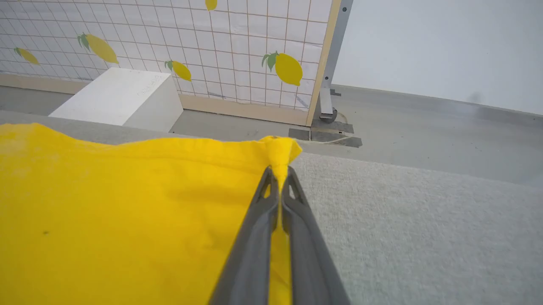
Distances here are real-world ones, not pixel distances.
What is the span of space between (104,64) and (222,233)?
84.0 centimetres

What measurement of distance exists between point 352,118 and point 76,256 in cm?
84.2

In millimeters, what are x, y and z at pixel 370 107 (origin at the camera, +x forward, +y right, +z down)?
(873, 414, -183)

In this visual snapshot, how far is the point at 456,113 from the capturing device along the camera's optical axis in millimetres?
825

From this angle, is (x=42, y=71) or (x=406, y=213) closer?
(x=406, y=213)

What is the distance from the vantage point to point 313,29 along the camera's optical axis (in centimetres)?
52.2

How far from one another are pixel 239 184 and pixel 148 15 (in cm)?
63.3

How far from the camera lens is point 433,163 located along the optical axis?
678 millimetres

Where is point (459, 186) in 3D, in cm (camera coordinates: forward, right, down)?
(17.9, 16.5, 3.1)

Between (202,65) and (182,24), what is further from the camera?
(202,65)

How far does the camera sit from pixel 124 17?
56.3 centimetres

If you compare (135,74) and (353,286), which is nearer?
(353,286)

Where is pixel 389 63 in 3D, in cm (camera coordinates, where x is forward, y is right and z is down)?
(71.8, 40.7, -30.3)

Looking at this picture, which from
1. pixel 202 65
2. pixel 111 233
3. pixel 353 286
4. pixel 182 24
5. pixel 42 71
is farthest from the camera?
pixel 42 71

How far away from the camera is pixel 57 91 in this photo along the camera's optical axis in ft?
2.678

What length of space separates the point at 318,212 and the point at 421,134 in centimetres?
83.0

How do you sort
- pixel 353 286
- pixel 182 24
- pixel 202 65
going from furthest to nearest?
pixel 202 65, pixel 182 24, pixel 353 286

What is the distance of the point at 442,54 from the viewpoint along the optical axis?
2.189 ft

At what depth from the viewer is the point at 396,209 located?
15.3cm

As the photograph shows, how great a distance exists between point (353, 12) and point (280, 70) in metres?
0.288

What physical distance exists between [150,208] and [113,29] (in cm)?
70.2

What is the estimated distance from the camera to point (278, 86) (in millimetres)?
655

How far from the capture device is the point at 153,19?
0.558 m
